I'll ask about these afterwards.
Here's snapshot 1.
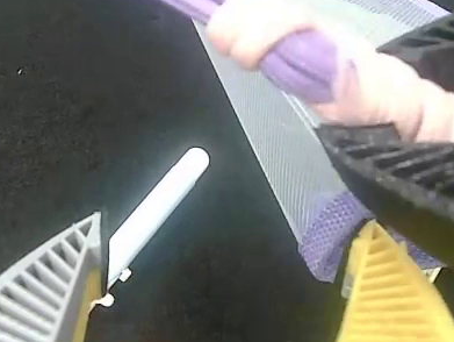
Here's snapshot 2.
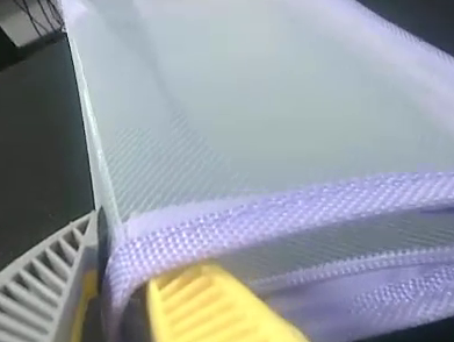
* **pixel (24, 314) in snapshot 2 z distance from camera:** 9.7 cm
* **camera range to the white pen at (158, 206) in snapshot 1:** 23.2 cm
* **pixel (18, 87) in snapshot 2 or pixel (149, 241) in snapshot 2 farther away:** pixel (18, 87) in snapshot 2
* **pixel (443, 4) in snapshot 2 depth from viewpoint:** 29.8 cm
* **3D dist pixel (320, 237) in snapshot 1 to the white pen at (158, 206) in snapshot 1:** 10.5 cm
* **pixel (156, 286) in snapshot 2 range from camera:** 10.3 cm
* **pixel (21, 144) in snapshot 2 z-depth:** 32.6 cm
